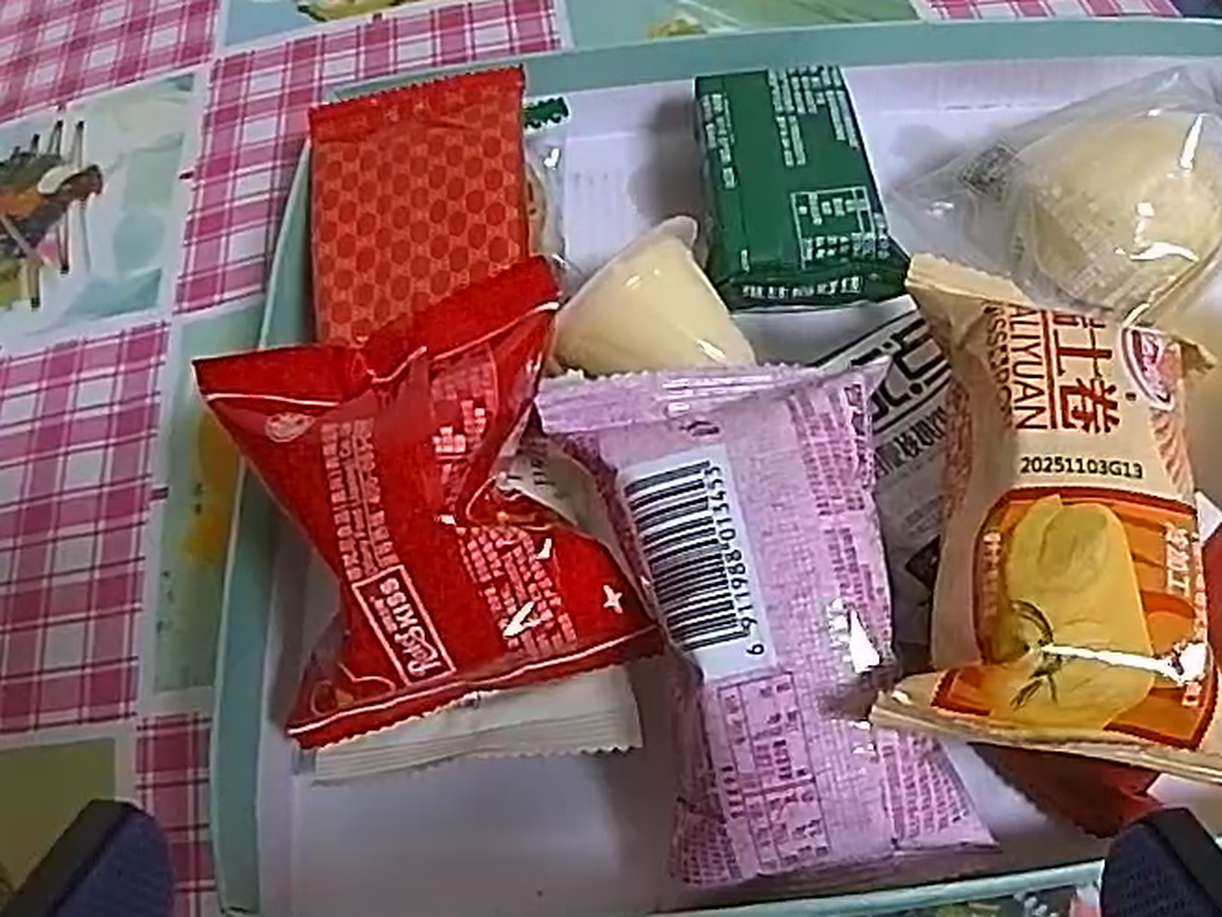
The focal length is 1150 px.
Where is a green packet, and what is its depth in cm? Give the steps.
Pixel: (790, 192)
Edges: (706, 196), (875, 182)
Size in pixels = √((875 - 706)² + (196 - 182)²) = 170 px
Actual size ≈ 4.2 cm
Depth = focal length · actual size / size in pixels = 1150 · 4.2 / 170 = 28.4 cm
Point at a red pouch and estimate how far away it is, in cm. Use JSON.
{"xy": [433, 509], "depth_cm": 19.1}
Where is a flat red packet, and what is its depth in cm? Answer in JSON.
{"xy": [418, 202], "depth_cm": 27.5}
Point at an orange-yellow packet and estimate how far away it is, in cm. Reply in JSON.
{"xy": [1075, 547], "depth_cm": 17.4}
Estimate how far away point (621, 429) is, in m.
0.21
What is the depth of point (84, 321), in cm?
31.7
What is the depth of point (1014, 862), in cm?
20.9
